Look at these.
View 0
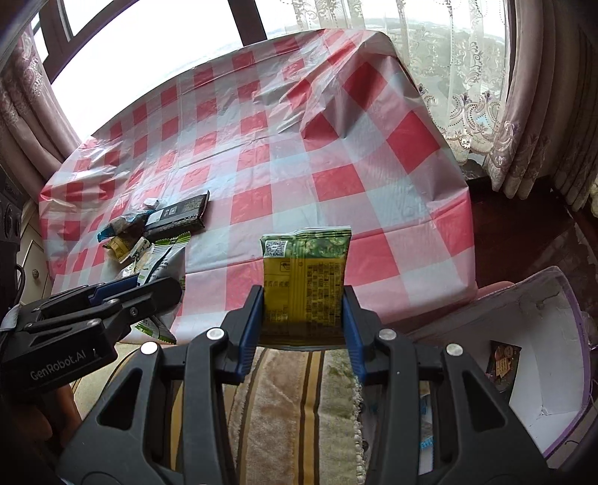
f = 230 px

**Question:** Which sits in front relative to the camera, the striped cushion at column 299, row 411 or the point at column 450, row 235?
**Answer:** striped cushion at column 299, row 411

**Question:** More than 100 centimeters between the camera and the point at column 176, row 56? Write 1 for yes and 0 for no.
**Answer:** 0

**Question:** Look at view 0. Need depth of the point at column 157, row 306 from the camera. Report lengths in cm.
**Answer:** 11.0

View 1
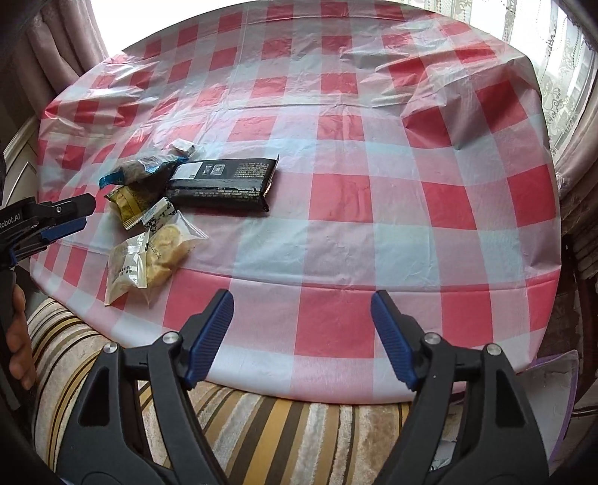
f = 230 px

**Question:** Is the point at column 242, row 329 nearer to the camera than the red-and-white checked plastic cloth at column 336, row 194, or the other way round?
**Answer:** point at column 242, row 329

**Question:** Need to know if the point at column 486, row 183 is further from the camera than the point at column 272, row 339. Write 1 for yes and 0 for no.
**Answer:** 1

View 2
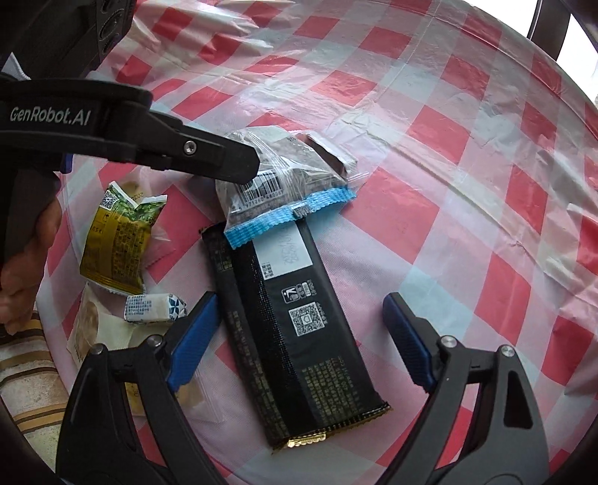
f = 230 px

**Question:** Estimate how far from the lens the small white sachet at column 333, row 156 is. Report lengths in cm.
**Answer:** 13.9

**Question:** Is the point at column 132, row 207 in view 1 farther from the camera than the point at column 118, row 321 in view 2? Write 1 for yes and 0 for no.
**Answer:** 1

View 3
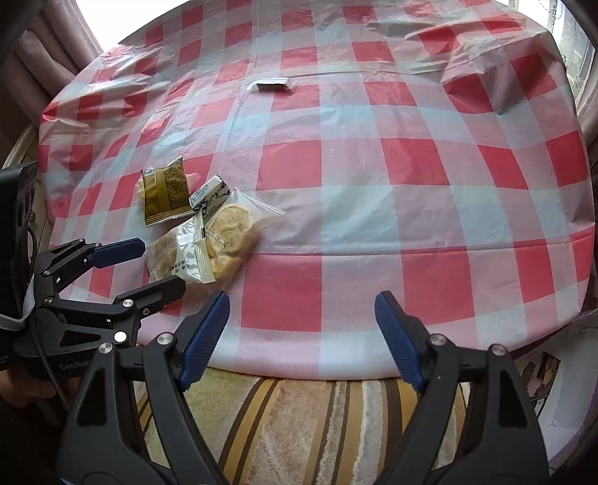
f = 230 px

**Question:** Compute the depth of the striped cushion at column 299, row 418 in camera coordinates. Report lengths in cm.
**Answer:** 9.2

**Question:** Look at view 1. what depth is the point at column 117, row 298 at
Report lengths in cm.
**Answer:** 16.8

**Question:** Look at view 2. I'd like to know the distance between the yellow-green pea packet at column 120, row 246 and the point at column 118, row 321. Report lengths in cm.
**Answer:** 4.4

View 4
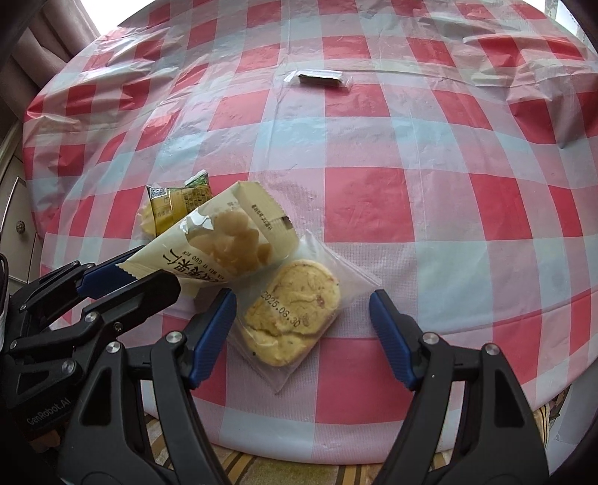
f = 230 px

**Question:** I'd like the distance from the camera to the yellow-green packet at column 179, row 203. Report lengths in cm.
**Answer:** 12.4

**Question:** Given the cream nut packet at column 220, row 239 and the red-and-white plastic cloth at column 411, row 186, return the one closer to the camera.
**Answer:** cream nut packet

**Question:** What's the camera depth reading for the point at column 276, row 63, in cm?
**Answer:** 22.0

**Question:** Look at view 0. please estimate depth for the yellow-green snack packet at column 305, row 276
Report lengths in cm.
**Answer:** 11.3

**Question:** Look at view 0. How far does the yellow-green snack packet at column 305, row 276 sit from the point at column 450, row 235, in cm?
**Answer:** 16.7

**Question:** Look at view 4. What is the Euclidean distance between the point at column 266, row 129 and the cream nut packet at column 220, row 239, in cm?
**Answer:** 12.3

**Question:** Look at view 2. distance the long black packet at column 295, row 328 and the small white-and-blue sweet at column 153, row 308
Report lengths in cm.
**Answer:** 7.2

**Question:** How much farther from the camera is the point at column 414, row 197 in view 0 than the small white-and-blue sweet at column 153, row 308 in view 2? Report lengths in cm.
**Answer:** 13.9

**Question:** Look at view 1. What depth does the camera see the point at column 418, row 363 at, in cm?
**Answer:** 6.3

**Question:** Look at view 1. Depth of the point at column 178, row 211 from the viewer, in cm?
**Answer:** 20.2

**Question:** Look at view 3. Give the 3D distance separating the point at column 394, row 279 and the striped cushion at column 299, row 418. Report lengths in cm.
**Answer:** 10.7

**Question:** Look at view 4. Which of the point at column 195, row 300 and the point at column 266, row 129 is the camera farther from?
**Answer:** point at column 266, row 129

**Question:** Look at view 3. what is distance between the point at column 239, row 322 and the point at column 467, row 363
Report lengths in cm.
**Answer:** 14.0

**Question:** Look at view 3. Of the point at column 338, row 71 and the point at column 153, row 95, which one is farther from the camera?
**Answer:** point at column 153, row 95

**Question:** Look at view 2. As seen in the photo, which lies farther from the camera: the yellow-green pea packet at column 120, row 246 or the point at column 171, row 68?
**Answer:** point at column 171, row 68

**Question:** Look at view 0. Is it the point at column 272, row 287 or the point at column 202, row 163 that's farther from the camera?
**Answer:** point at column 202, row 163

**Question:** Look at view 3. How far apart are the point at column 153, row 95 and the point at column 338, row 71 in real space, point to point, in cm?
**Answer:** 35.5

